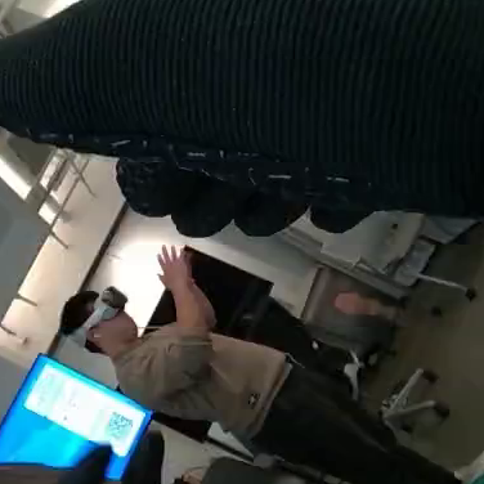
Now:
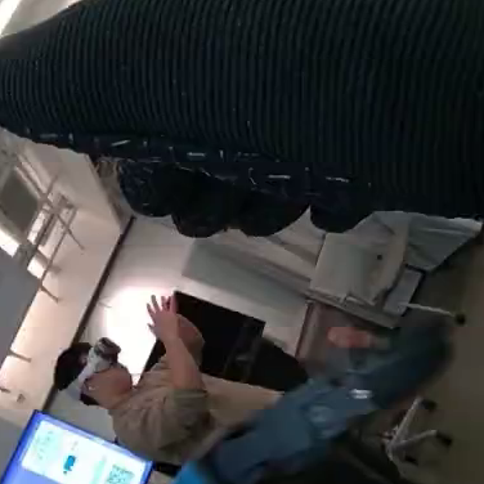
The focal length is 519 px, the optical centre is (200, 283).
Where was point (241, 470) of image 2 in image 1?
moved
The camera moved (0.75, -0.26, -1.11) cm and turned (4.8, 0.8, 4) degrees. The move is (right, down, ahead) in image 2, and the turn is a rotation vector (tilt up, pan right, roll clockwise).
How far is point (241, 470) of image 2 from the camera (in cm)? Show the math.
Match in image 1: it moved, so can't triangulate
Estimated depth ≈ 20.7 cm
